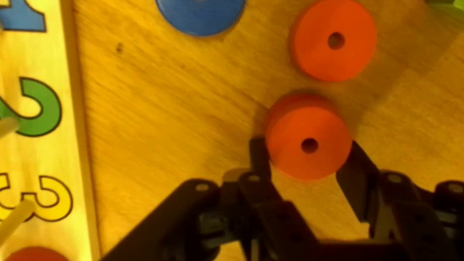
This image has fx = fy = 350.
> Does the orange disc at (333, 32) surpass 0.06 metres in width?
no
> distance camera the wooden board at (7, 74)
0.146 metres
